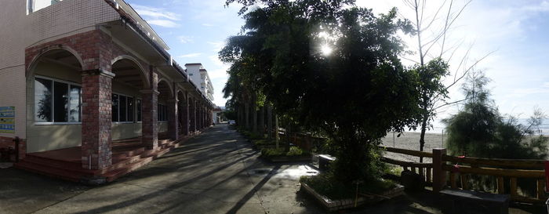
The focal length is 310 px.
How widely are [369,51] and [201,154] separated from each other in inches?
397

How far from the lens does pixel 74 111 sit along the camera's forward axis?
11.9 meters

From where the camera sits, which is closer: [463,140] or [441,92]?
[441,92]

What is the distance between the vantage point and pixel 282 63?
19.1 ft

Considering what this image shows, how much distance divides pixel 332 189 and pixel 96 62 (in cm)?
660

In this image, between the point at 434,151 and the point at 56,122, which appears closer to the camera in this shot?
the point at 434,151

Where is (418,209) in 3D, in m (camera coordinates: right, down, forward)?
(2.57, 1.84, 5.53)

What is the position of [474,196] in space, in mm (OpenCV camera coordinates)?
(3252, 1451, 5016)

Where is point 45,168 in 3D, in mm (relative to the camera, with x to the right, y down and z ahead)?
(-6135, 1657, 8266)

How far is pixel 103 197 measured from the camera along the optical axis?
6.28m

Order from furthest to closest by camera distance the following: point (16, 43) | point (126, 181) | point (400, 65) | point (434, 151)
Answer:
1. point (16, 43)
2. point (126, 181)
3. point (434, 151)
4. point (400, 65)

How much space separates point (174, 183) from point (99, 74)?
3.40 m

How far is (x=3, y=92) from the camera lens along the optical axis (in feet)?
32.3

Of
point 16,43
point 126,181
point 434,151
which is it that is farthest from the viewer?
point 16,43

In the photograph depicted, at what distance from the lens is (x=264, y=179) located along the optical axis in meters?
8.44

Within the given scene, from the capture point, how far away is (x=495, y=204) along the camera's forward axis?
4715 mm

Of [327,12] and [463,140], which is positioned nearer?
[327,12]

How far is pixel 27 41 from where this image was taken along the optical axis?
9578mm

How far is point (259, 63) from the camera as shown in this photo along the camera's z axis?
7.01 metres

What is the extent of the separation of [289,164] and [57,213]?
285 inches

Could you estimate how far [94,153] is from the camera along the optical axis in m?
7.88

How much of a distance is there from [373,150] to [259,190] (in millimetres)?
2742

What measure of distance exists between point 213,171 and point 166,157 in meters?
4.00
